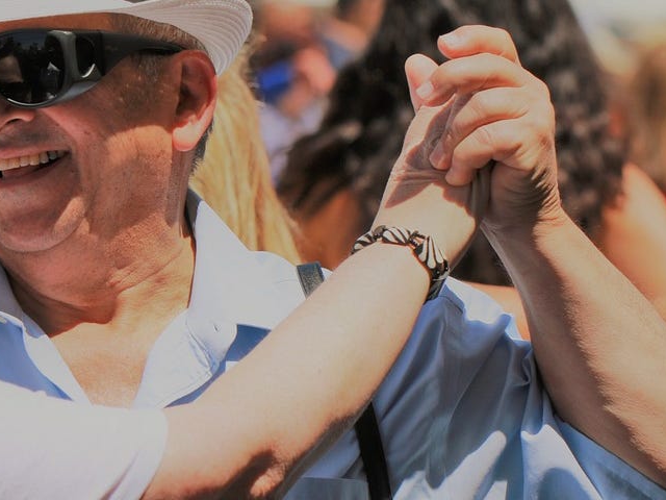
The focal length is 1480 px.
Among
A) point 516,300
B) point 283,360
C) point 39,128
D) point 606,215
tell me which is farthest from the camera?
point 606,215

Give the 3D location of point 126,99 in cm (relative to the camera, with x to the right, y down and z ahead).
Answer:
(-31, -23, 222)

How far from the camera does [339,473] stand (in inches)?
80.0

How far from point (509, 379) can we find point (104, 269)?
64 cm

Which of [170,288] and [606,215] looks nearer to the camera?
[170,288]

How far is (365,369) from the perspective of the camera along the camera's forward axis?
1.82 metres

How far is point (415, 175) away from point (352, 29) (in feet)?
27.1

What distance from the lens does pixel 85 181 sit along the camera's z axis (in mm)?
2193

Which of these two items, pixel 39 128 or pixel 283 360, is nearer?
pixel 283 360

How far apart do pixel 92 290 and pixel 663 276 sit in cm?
159

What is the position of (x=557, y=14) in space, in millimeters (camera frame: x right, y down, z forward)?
(563, -592, 3705)

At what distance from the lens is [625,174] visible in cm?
365

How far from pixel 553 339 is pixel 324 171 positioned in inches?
74.6

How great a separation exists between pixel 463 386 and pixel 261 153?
134cm

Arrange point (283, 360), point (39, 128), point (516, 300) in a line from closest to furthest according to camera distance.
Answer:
point (283, 360) < point (39, 128) < point (516, 300)

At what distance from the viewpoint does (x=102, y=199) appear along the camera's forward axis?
2230 millimetres

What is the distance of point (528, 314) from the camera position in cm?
204

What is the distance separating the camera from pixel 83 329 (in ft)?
7.48

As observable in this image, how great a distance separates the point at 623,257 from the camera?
11.3 ft

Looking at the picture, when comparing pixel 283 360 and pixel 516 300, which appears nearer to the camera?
pixel 283 360

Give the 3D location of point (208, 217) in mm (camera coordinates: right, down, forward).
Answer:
(-200, -53, 2376)

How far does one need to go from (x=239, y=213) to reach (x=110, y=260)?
85 cm

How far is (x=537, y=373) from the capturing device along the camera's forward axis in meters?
2.10
